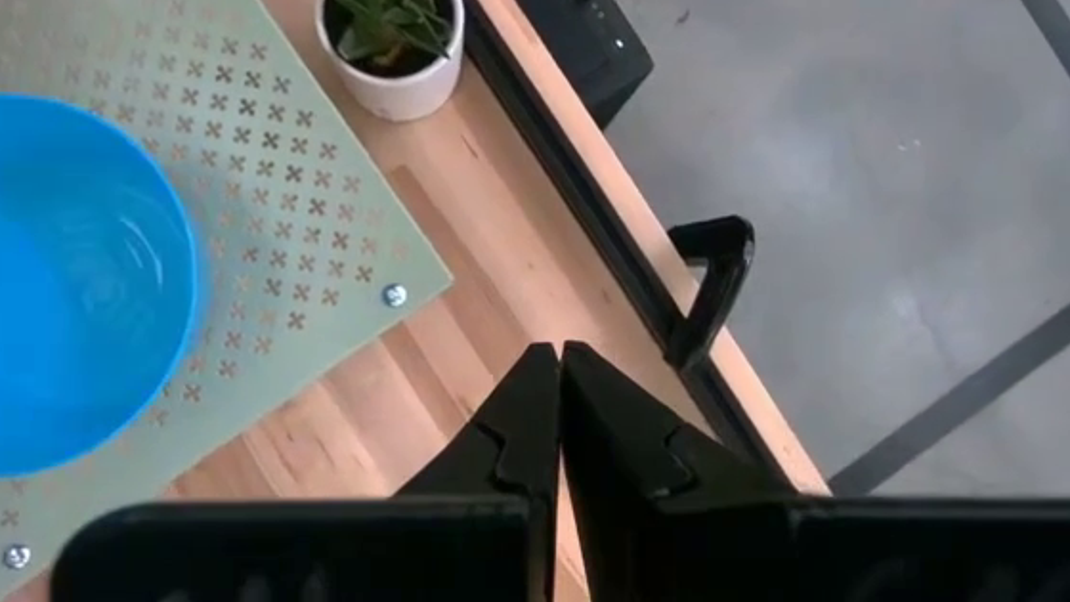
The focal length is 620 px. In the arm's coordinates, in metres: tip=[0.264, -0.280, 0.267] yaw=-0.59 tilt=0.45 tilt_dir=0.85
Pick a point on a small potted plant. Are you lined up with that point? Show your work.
Small potted plant: pixel (390, 2)
Spot straight below the gripper: (495, 333)
Offset right in the image ≈ -0.057 m
Offset up in the image ≈ 0.165 m
Image right, in the arm's axes = (cos(yaw), sin(yaw)) = (cos(-0.59), sin(-0.59)) = (0.831, -0.556)
Image up, in the arm's axes = (-sin(yaw), cos(yaw)) = (0.556, 0.831)
Move = offset right × image right + offset up × image up = -0.057 × (0.831, -0.556) + 0.165 × (0.556, 0.831) = (0.044, 0.169) m
New position = tip + move = (0.264, -0.280) + (0.044, 0.169) = (0.308, -0.111) m
Length of the move = √(0.044² + 0.169²) = 0.175 m
Lined up (within 0.02 m)? 0.175 ≥ 0.02, so no
